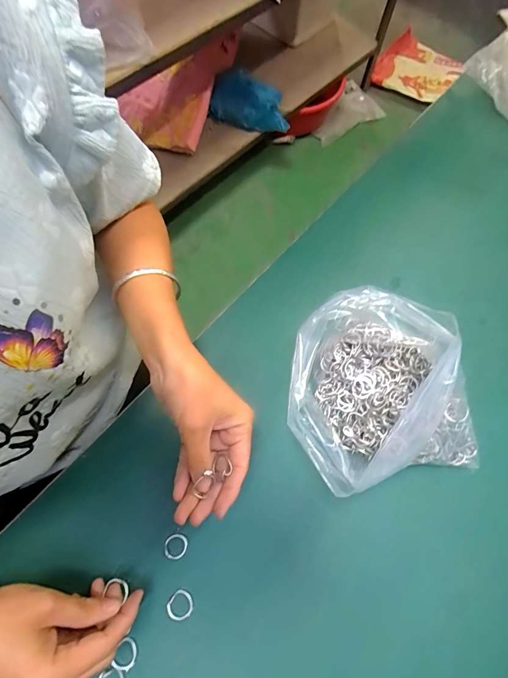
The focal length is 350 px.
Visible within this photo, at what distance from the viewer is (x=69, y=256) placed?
242mm

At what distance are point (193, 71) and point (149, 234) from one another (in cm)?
112.9

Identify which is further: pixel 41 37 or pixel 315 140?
pixel 315 140

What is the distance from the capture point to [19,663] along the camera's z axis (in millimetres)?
217

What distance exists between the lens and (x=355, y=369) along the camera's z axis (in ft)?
1.221

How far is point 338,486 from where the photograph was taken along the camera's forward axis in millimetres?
275

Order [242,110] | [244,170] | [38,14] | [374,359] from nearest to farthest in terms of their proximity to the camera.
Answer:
[38,14], [374,359], [242,110], [244,170]

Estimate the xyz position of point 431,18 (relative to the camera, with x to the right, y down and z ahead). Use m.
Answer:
(0.893, -1.613, 1.759)

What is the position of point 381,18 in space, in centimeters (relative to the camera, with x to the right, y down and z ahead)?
(64.5, -161.9, 176.2)

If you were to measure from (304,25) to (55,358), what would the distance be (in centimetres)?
165.0

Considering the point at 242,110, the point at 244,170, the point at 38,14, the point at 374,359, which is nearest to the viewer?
the point at 38,14

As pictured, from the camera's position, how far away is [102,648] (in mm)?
243

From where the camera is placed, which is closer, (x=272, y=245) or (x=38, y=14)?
(x=38, y=14)

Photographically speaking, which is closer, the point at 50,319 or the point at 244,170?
the point at 50,319

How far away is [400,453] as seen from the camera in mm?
272

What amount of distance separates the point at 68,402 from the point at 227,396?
0.143m

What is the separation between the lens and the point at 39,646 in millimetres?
226

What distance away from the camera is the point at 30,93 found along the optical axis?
19.5cm

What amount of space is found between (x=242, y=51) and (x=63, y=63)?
1.603 metres

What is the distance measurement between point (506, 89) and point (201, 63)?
970mm

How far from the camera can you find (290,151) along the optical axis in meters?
1.457

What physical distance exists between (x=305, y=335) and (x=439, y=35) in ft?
7.437

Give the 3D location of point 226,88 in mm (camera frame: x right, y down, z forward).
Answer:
(-91, -819, 1144)
